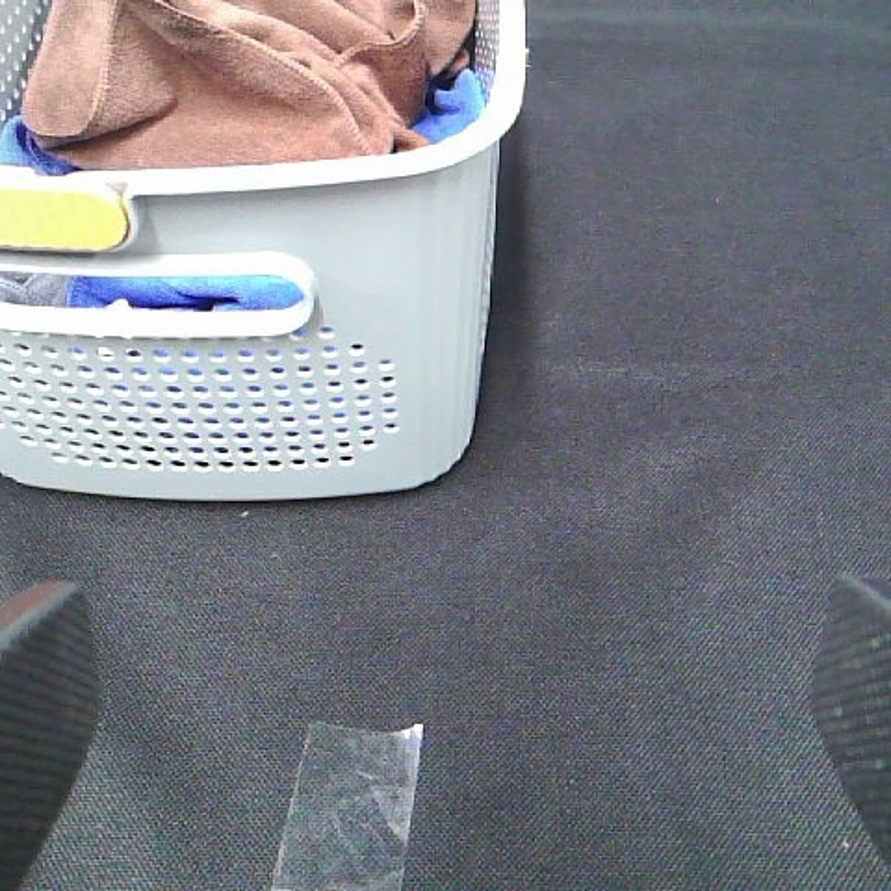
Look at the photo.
Question: Which vertical rule-of-thirds line is the yellow strip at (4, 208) farther from: right or left?
Answer: right

Question: Splitting the photo into two halves along a vertical line through the gripper, is the yellow strip missing from the right or left part?
Answer: right

